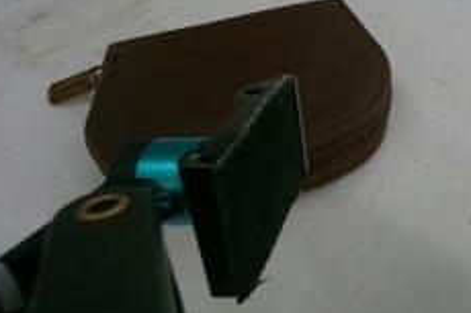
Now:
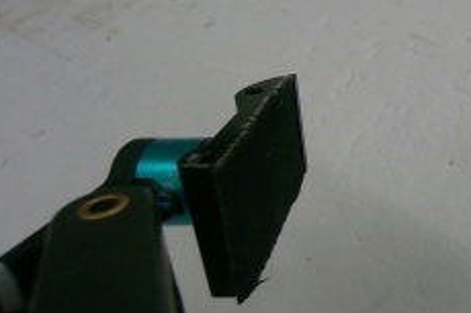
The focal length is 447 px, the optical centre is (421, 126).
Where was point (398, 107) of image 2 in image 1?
[417, 158]
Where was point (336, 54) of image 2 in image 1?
hidden
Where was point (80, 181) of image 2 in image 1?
hidden
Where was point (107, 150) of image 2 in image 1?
hidden
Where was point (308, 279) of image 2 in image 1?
out of view
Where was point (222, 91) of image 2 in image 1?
hidden
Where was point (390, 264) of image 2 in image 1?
out of view
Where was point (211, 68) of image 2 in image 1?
hidden
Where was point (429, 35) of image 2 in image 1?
[450, 79]
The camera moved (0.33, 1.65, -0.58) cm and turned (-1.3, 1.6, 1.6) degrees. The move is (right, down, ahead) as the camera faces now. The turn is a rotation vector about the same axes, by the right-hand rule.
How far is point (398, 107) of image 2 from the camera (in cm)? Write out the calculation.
Match in image 1: (417, 158)
Lens distortion: small
With the camera's turn undone = (417, 158) rotated by (1.3, -1.6, -1.6) degrees = (405, 148)
Disparity in y = 148 - 107 = 41 px
Pixels from centre = 148 - 126 = 22 px
Depth = (focal length * move down - pixels from centre * move ahead) / disparity = (447 * 1.65 - 22 * (-0.58)) / 41 = (737.55 - (-12.76)) / 41 = 750.31 / 41 = 18.3 cm
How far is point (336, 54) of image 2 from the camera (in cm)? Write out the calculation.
Match in image 1: hidden, so can't triangulate
Estimated depth ~ 20.3 cm
